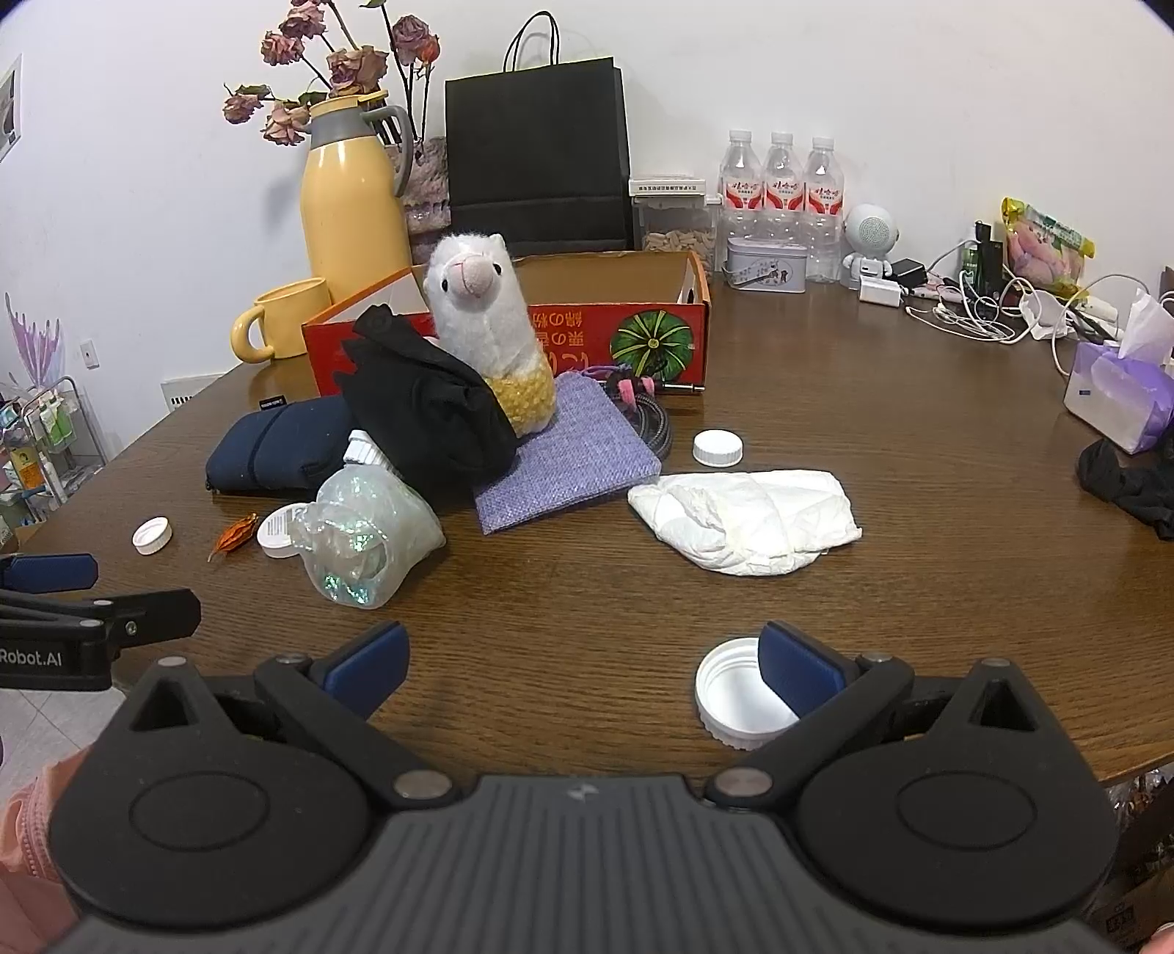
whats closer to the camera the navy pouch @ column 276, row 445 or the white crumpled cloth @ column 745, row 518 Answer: The closer one is the white crumpled cloth.
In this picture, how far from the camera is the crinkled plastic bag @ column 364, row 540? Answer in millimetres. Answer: I'd estimate 209 millimetres.
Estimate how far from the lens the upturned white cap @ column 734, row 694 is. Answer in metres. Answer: Maybe 0.173 metres.
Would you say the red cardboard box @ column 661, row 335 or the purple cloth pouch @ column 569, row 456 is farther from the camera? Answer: The red cardboard box lies farther out.
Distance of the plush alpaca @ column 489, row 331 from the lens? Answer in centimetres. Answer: 26.8 centimetres or so.
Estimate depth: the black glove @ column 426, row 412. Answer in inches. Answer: About 10.2 inches.
